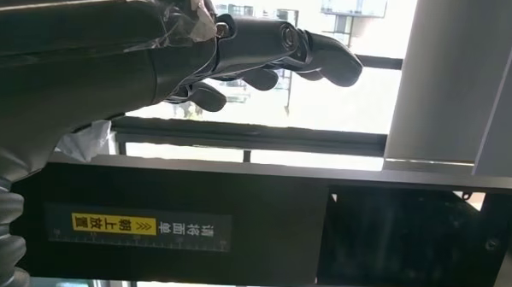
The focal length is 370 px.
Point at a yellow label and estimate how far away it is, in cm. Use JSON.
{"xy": [129, 225], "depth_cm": 41.6}
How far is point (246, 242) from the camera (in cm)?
43.0
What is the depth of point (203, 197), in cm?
40.9
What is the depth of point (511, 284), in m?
0.467
